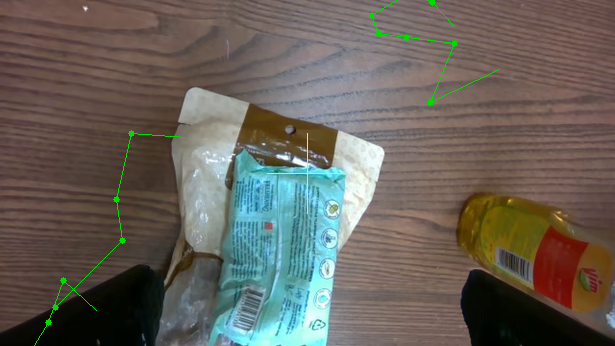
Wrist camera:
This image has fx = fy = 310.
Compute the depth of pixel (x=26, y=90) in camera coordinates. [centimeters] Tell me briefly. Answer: Roughly 20.3 cm from the viewpoint.
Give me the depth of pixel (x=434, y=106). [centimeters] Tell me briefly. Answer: I'd estimate 25.3 cm.
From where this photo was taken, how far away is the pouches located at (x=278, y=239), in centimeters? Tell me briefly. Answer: I'd estimate 20.0 cm.
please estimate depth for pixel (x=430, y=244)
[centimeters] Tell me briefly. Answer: About 27.1 cm from the camera.
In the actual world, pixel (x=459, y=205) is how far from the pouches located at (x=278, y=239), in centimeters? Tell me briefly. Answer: I get 16.7 cm.
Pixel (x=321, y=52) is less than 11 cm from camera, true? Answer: No
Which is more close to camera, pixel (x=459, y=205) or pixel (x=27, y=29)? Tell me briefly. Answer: Pixel (x=27, y=29), I think.
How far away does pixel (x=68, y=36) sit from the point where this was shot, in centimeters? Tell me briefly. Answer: I'd estimate 20.3 cm.
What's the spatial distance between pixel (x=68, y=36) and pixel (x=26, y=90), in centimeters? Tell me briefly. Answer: roughly 4.6 cm
